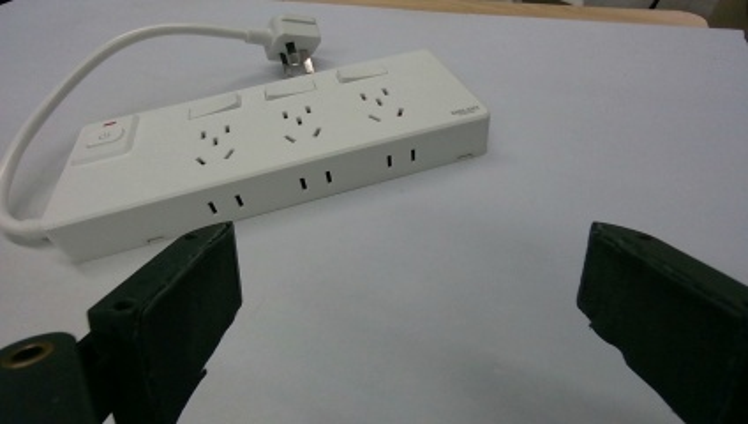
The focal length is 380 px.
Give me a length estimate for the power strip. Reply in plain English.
The maximum extent of the power strip is roughly 0.209 m.
